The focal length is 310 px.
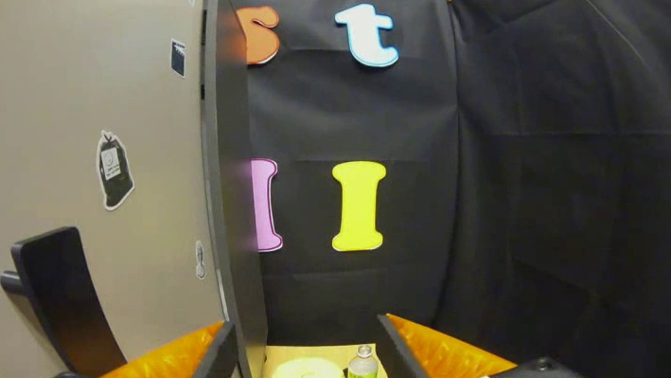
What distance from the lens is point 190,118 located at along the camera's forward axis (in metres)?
0.34

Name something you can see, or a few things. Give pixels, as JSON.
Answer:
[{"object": "black handle", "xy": [62, 303]}, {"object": "shoe cabinet door", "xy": [67, 123]}]

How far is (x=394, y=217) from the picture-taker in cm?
94.5

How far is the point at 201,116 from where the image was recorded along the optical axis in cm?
36.7

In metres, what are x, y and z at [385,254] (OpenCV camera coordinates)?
(0.161, 0.234, 0.949)

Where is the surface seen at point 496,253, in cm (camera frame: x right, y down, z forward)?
(45.9, 20.4, 77.9)

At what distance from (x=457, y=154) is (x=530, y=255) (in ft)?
1.46

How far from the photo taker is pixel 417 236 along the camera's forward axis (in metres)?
0.95

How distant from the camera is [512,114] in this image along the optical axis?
72.3 centimetres

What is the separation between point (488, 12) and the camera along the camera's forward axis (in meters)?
0.73

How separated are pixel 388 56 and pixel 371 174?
1.460 ft

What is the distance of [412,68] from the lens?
92.5cm

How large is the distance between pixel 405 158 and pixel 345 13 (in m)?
0.59

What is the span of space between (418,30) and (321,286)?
103.8 centimetres

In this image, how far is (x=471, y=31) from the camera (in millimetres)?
841
